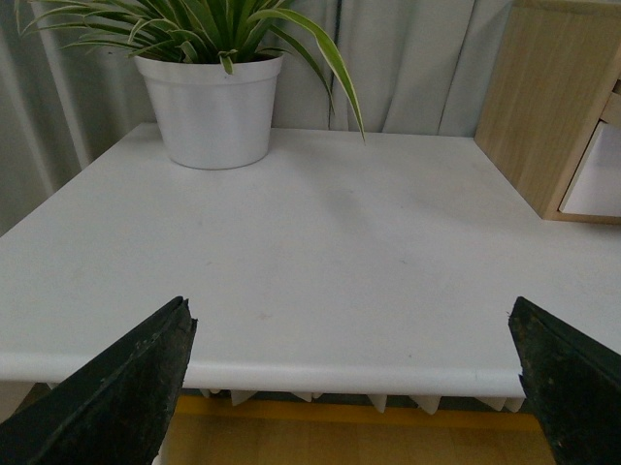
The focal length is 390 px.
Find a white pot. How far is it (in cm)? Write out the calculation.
Position in the image: (212, 111)
Edges: (156, 113), (272, 112)
Apparent span = sqrt((272 - 156)^2 + (113 - 112)^2) = 116 px
Actual span ≈ 14.4 cm
Depth = focal length * actual span / apparent span = 390 * 14.4 / 116 = 48.4 cm
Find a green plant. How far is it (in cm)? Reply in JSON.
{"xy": [179, 31], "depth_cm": 37.0}
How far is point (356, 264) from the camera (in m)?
0.355
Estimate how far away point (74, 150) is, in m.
0.623
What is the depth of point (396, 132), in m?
0.651
